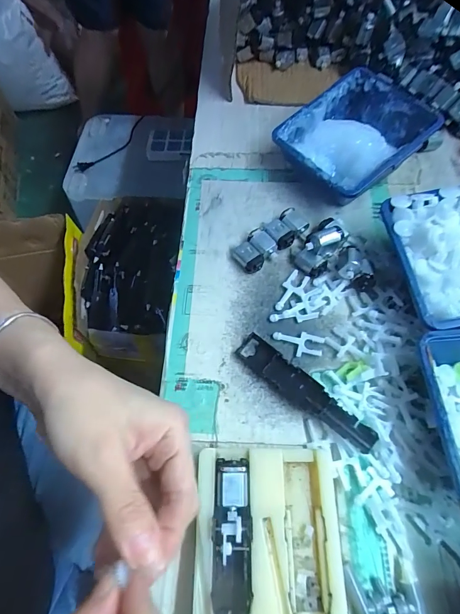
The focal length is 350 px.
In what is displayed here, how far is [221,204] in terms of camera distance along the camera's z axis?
0.36m

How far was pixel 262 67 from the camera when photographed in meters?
0.47

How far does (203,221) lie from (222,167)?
2.99 inches

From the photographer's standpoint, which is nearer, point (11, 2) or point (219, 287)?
point (219, 287)

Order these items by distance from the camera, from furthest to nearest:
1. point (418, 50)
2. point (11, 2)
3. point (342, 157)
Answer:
point (11, 2) → point (418, 50) → point (342, 157)

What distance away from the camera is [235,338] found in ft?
0.98

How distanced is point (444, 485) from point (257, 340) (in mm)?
166

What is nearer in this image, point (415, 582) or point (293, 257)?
point (415, 582)

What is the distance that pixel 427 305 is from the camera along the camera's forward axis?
0.27m

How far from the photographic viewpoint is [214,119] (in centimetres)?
42.7

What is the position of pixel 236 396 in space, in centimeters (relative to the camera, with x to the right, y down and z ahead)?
(0.5, 7.0, 27.8)

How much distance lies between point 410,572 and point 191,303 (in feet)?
0.80

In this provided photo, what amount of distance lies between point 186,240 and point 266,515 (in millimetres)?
240

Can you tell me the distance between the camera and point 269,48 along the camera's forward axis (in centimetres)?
44.8

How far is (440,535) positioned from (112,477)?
8.55 inches

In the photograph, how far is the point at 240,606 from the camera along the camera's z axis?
204 millimetres

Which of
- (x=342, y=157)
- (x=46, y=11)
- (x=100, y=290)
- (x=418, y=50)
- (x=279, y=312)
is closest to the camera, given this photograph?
(x=279, y=312)

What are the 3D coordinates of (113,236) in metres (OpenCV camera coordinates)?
(-0.226, -0.136, 0.681)

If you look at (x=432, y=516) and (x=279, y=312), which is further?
(x=279, y=312)

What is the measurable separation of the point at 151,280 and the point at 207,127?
0.29m

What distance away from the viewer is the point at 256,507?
0.23 m

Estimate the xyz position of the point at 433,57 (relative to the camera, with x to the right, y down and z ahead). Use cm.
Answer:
(23.5, -28.8, 40.7)

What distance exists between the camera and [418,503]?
9.35 inches
